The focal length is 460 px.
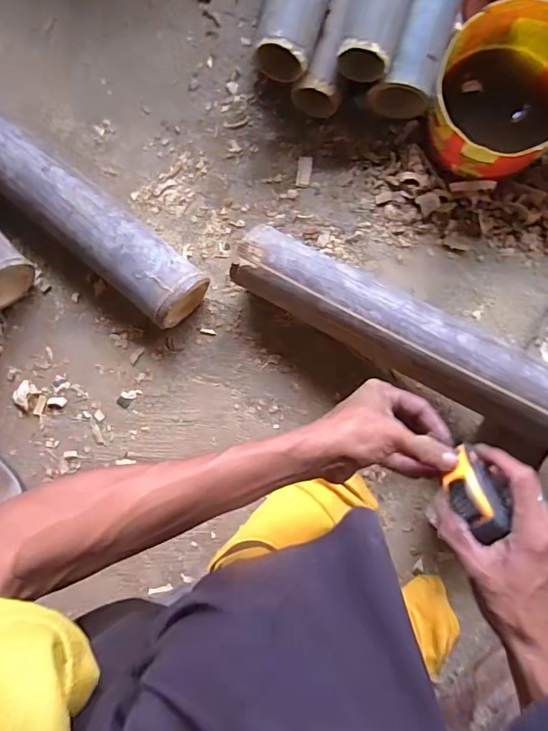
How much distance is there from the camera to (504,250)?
532 millimetres

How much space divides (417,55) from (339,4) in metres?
0.10

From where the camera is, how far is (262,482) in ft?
1.09

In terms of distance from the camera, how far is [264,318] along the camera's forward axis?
56.4 cm

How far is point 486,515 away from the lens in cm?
33.3

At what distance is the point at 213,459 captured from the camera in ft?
1.06

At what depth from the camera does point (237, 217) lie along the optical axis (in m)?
0.57

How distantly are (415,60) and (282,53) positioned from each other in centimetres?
14.6

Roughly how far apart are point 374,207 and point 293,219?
99mm

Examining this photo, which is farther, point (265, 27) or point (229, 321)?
point (229, 321)

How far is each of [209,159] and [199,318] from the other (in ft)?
0.66

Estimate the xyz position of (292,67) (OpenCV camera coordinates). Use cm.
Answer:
(1.9, -31.1, 46.4)

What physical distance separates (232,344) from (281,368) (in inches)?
2.68

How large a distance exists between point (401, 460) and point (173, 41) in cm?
57.0

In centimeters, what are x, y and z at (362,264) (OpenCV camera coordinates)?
(10.8, -12.4, 55.5)

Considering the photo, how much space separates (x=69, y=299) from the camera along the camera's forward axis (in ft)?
1.94

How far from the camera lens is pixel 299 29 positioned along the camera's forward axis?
0.45 m

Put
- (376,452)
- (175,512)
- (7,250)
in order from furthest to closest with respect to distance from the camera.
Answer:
(7,250) > (376,452) > (175,512)

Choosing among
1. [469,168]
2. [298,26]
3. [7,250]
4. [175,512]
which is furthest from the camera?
[7,250]

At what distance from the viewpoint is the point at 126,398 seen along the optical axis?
58.6cm

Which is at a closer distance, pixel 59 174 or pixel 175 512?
pixel 175 512

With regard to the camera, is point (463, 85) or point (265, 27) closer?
point (265, 27)

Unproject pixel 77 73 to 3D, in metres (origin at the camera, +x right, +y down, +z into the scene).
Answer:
(-0.249, -0.372, 0.575)
